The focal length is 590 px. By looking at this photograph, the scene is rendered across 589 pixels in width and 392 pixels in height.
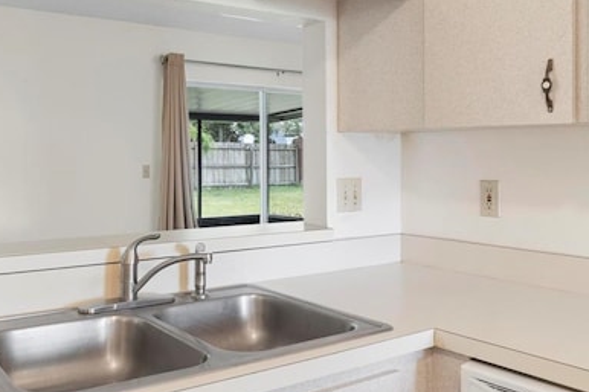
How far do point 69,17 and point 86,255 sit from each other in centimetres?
325

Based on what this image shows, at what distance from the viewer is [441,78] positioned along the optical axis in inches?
68.4

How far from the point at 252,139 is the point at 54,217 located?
6.82ft

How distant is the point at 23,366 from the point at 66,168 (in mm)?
3153

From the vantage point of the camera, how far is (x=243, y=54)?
5121 millimetres

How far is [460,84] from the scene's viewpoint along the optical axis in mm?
1696

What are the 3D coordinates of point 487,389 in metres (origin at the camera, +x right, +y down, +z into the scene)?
(0.40, 0.40, 1.33)

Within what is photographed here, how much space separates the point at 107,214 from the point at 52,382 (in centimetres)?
325

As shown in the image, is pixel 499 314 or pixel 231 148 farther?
pixel 231 148

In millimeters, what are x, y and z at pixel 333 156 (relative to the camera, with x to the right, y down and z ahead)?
(129, -138, 2048)

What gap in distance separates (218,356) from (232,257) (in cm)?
60

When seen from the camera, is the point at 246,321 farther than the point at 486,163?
No

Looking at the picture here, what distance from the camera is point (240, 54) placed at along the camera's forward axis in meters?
5.11

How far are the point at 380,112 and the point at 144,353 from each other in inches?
40.7

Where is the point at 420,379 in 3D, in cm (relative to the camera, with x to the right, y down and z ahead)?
(29, 42, 146)

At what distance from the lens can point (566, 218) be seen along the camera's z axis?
1824 millimetres

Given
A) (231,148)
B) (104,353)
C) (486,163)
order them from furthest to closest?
(231,148)
(486,163)
(104,353)

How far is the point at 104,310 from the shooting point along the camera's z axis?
4.68 feet

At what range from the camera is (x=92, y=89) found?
4.29 meters

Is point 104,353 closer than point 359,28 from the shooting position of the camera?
Yes

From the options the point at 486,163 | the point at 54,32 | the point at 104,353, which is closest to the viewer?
the point at 104,353

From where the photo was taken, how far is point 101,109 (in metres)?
4.34

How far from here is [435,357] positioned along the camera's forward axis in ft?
4.80
